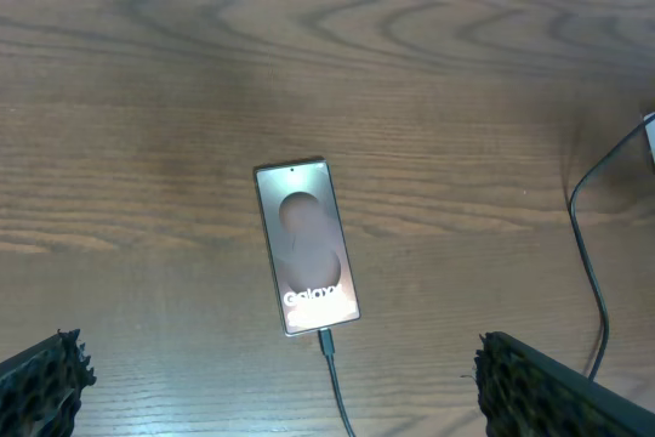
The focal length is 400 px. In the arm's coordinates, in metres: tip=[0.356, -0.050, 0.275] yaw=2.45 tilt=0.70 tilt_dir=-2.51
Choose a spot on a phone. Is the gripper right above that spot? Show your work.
Phone: pixel (296, 194)
Where the gripper would land: (209, 319)
Gap right in the image: about 0.080 m
Gap up in the image: about 0.120 m
Image right, in the arm's axes = (cos(yaw), sin(yaw)) = (cos(2.45), sin(2.45)) = (-0.770, 0.638)
Image up, in the arm's axes = (-sin(yaw), cos(yaw)) = (-0.638, -0.770)
Move = gap right * image right + gap up * image up = 0.080 * (-0.770, 0.638) + 0.120 * (-0.638, -0.770) = (-0.138, -0.041) m
Target = tip + move = (0.356, -0.050) + (-0.138, -0.041) = (0.218, -0.091) m
Distance to move = sqrt((-0.138)^2 + (-0.041)^2) = 0.144 m
Lined up (within 0.02 m)? 0.144 >= 0.02, so no
